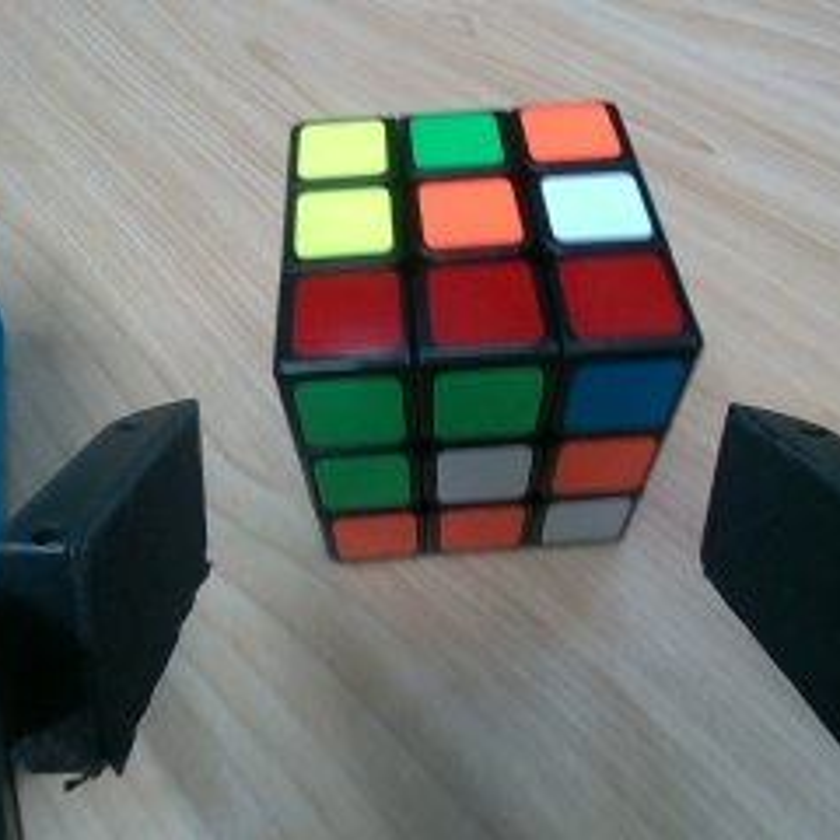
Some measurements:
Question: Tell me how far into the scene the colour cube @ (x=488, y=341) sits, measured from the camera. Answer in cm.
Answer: 9.8 cm or so.

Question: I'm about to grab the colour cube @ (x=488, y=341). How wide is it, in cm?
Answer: Just about 5.4 cm.

